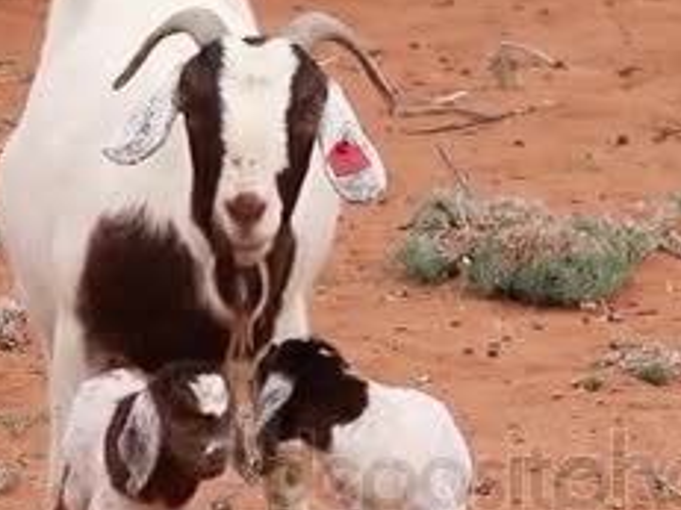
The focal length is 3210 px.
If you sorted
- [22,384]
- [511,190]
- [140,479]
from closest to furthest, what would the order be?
1. [140,479]
2. [22,384]
3. [511,190]

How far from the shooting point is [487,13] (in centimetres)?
1452

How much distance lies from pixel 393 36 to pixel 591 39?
0.87 m

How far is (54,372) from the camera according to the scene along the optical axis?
302 inches

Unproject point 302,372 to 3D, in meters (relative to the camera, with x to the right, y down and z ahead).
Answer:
(-0.09, 0.26, 7.19)

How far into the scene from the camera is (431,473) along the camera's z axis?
23.1 feet

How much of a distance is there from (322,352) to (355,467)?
0.31 meters

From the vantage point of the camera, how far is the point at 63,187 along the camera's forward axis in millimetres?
7721

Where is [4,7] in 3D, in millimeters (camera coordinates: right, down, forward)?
(-1485, -1096, 14367)

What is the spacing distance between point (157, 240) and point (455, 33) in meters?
7.04

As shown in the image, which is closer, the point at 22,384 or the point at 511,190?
the point at 22,384

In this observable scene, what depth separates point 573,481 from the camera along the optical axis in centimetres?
866

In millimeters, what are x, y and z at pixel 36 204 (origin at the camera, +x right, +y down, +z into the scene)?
(-739, -122, 7906)

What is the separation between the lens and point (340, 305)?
10638 millimetres

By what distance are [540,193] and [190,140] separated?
16.0 feet

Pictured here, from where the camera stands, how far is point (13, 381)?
9799mm

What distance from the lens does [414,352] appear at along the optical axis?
33.1 feet

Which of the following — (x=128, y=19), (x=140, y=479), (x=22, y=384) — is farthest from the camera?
(x=22, y=384)

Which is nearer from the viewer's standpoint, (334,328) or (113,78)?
(113,78)

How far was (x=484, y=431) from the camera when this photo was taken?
914 centimetres

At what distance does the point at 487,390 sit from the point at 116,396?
2674 mm

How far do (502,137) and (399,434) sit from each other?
5.75 metres

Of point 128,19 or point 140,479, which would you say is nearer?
point 140,479
